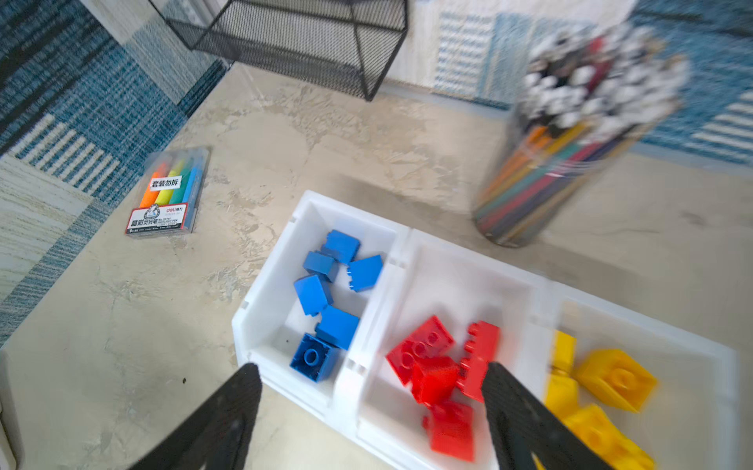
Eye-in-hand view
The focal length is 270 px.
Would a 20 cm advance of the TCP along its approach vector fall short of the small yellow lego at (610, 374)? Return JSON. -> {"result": false}
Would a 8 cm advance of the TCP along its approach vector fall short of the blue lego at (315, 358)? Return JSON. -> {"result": true}
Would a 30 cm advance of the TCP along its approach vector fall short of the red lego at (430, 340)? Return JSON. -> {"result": false}
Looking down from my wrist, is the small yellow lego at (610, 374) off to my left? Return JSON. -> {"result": false}
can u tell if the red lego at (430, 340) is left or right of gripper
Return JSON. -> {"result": "right"}
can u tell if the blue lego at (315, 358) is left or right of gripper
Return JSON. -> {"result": "left"}
